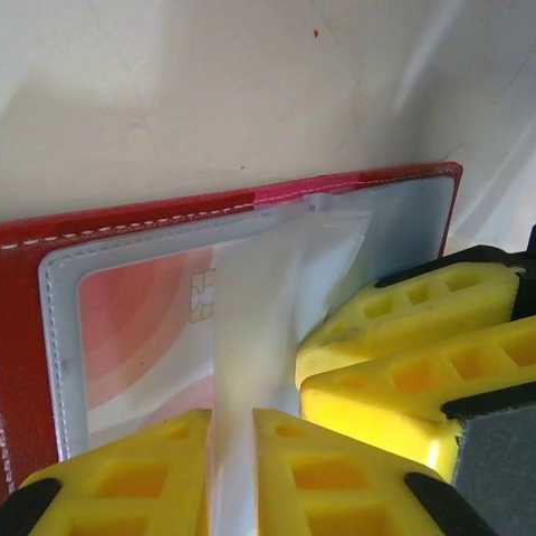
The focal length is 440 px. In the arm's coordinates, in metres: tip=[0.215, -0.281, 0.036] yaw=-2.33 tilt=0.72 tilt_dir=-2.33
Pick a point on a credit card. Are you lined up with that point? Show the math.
Credit card: pixel (135, 335)
Where the gripper would land if lowered vertically: (196, 400)
Error right in the picture ~ -0.014 m
Error up in the picture ~ 0.024 m
Picture right, in the arm's axes = (cos(yaw), sin(yaw)) = (cos(-2.33), sin(-2.33)) = (-0.688, -0.725)
Picture up, in the arm's axes = (-sin(yaw), cos(yaw)) = (0.725, -0.688)
Move = error right * picture right + error up * picture up = -0.014 * (-0.688, -0.725) + 0.024 * (0.725, -0.688) = (0.027, -0.006) m
Target = tip + move = (0.215, -0.281) + (0.027, -0.006) = (0.242, -0.287) m
Length of the move = sqrt(0.027**2 + (-0.006)**2) = 0.028 m
Lined up (within 0.02 m)? 0.028 >= 0.02, so no
